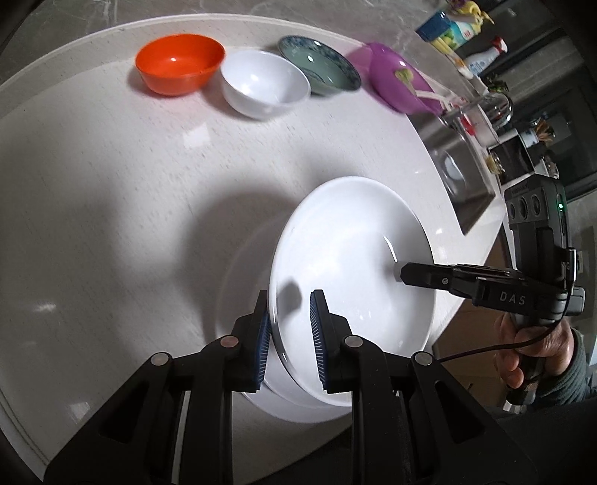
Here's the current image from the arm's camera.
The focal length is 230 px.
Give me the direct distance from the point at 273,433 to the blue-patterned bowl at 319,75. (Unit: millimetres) ~527 millimetres
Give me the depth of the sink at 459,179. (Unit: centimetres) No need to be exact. ~87 centimetres
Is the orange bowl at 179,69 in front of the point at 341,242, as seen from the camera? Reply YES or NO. NO
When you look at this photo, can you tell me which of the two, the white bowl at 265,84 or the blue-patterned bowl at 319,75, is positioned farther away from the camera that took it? The blue-patterned bowl
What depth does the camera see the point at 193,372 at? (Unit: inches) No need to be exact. ~3 inches
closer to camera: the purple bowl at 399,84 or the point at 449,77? The purple bowl at 399,84
